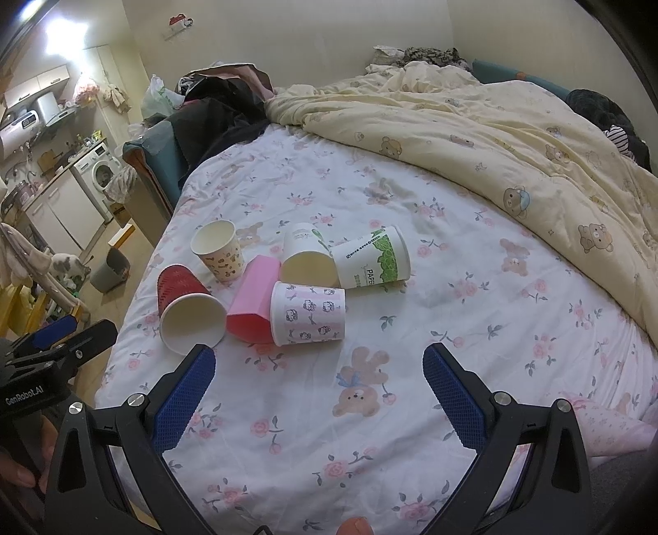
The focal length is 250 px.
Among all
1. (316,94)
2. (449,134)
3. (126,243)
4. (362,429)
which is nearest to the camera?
(362,429)

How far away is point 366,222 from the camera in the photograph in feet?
1.321

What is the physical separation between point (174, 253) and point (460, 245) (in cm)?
47.7

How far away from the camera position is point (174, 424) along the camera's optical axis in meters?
0.066

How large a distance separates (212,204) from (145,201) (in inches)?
19.62

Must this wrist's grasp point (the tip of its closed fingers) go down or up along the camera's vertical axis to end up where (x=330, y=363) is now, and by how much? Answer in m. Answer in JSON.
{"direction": "down", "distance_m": 0.059}

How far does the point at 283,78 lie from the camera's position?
1.232 metres

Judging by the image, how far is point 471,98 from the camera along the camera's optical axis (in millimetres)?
592

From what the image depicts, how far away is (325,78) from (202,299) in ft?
5.251

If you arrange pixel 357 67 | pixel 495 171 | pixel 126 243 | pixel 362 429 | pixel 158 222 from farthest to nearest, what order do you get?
pixel 126 243 > pixel 357 67 > pixel 158 222 > pixel 495 171 > pixel 362 429

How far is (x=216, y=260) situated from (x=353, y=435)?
27.2 cm

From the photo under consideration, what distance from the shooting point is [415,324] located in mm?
268

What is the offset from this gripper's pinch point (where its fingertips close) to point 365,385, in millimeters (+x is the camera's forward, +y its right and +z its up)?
(103, 45, -75)

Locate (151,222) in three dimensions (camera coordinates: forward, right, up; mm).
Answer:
(872, -698, 210)

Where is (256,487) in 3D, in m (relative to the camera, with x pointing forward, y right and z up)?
(0.166, -0.058, -0.197)

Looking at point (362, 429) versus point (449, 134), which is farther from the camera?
point (449, 134)

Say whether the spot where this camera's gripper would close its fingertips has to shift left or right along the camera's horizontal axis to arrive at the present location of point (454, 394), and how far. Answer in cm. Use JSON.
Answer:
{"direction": "right", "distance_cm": 4.8}

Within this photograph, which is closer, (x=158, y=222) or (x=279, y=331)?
(x=279, y=331)

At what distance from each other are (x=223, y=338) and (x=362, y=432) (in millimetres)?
203

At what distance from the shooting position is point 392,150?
1.576 ft

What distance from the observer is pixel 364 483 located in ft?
0.516

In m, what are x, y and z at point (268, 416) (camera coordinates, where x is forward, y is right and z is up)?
(0.227, -0.052, -0.147)

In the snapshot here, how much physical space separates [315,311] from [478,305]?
0.635ft

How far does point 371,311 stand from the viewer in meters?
0.290

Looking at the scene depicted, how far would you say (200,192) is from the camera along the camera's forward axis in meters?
0.561

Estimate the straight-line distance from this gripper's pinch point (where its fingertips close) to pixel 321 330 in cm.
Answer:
11.6

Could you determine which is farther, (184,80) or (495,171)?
(184,80)
